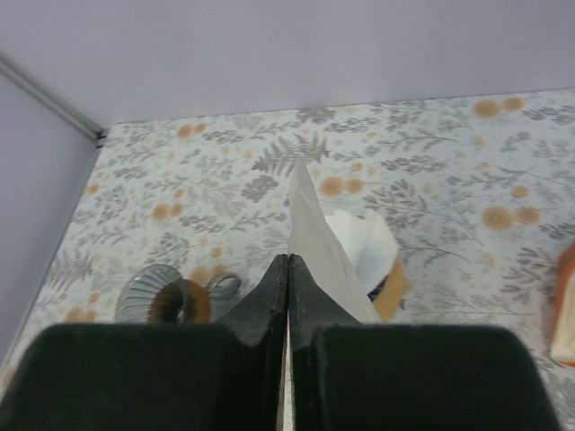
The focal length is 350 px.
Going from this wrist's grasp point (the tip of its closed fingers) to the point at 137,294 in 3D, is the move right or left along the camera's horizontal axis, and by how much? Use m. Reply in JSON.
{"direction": "left", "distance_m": 0.214}

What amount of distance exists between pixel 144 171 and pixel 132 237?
0.16 meters

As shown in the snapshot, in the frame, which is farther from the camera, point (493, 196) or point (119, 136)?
point (119, 136)

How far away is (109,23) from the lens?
0.60 meters

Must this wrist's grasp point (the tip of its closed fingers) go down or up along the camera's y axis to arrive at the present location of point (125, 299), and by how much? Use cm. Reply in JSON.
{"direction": "down", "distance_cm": 8.9}

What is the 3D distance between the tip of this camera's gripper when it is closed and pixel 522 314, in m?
0.45

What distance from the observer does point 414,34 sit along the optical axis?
525mm

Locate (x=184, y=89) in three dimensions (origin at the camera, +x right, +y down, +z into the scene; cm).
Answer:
(-22.1, -27.0, 72.8)

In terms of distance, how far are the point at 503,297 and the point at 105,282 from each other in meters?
0.69

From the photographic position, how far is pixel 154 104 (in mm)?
796

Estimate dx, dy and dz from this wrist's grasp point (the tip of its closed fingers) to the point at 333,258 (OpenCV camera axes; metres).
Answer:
(0.022, -0.001, 0.016)

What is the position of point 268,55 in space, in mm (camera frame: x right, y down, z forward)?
(-40, -286, 610)

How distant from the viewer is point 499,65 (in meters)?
0.55

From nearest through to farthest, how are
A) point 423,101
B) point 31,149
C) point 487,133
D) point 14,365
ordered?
1. point 487,133
2. point 423,101
3. point 14,365
4. point 31,149

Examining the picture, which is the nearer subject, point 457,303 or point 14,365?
point 457,303

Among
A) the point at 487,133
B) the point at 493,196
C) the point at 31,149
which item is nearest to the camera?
the point at 493,196

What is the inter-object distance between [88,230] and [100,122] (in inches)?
12.19

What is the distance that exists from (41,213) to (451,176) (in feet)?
2.91

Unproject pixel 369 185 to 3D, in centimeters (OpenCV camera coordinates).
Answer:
(13.4, -5.8, 60.2)

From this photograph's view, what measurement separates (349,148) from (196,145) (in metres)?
0.34

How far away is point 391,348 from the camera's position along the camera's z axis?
0.03 metres

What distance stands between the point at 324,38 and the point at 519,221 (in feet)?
1.33

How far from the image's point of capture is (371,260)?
0.34 meters

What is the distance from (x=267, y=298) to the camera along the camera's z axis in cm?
9.5

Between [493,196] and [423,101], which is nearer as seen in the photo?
[493,196]

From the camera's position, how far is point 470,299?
0.48 m

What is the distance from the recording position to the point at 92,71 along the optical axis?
0.72 m
